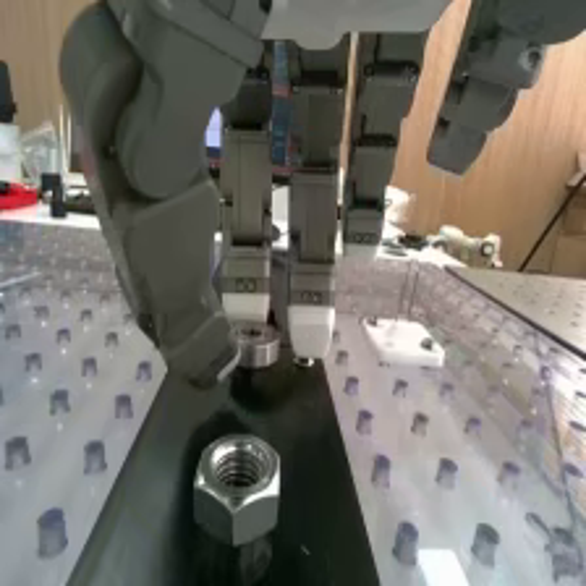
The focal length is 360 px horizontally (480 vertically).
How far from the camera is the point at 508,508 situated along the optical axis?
0.379 ft

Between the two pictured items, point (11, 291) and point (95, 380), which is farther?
point (11, 291)

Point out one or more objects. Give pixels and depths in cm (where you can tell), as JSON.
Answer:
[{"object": "bearing", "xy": [257, 344], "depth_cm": 13.8}, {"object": "dark strip", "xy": [145, 516], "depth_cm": 8.8}, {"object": "hex nut", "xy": [236, 487]}]

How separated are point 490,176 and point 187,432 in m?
3.088

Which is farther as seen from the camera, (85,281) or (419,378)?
(85,281)

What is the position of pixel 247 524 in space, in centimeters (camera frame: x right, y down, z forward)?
(-1.0, 3.6, 7.4)

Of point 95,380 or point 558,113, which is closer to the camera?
point 95,380

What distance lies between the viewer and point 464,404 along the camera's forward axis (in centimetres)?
16.7

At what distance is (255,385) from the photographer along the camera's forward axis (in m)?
0.146

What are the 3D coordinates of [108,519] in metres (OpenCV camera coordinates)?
(-0.046, 0.042, 0.087)

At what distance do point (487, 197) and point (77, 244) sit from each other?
2.981m

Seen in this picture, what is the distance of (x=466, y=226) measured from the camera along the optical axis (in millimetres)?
2766

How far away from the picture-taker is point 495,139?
2.671 meters

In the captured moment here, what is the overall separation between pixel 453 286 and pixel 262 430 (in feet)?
0.938

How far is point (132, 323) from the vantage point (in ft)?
0.666

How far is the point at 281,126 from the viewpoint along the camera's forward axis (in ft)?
3.246

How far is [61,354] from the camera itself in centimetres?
16.7

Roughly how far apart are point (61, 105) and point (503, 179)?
3.249m
